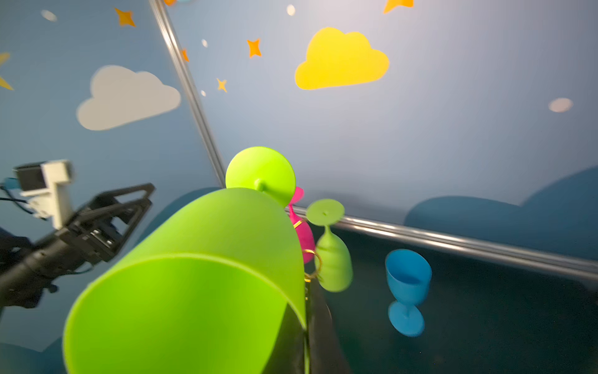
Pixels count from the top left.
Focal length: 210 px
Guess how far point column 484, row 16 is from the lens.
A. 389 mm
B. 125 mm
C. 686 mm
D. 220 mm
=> A. 389 mm
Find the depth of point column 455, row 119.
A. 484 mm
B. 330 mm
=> A. 484 mm
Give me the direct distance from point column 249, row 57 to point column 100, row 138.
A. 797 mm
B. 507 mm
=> B. 507 mm
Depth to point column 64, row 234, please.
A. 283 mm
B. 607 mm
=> A. 283 mm
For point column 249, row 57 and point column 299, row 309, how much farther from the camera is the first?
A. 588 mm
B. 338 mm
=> A. 588 mm
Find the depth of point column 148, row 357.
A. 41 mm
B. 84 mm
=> B. 84 mm
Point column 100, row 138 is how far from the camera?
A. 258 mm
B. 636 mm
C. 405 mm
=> B. 636 mm
